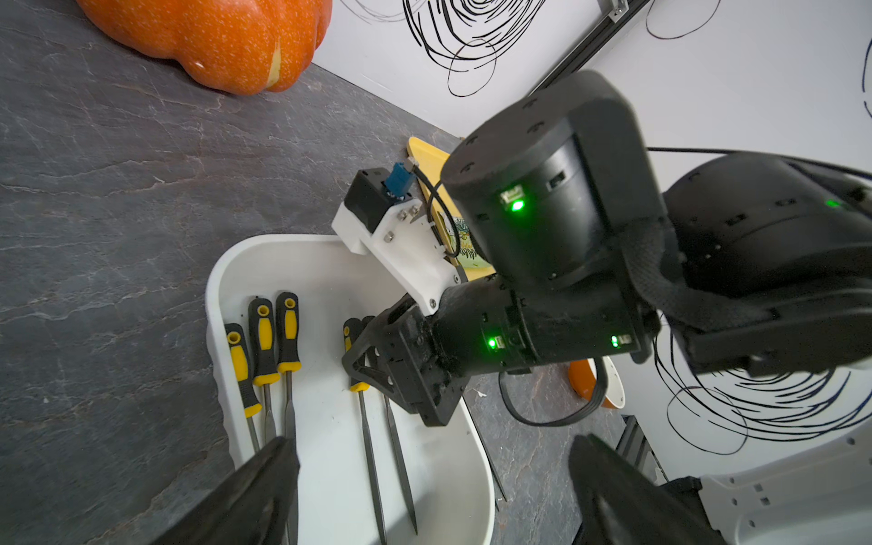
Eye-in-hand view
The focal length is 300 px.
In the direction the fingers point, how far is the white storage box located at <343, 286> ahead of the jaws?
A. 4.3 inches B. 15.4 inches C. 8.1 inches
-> C.
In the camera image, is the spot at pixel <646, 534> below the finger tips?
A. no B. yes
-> B.
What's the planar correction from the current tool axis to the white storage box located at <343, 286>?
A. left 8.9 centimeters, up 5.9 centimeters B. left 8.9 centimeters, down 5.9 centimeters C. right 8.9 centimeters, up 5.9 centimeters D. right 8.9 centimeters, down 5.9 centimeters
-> B.
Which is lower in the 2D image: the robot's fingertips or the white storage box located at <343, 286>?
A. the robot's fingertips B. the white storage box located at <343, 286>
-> A.
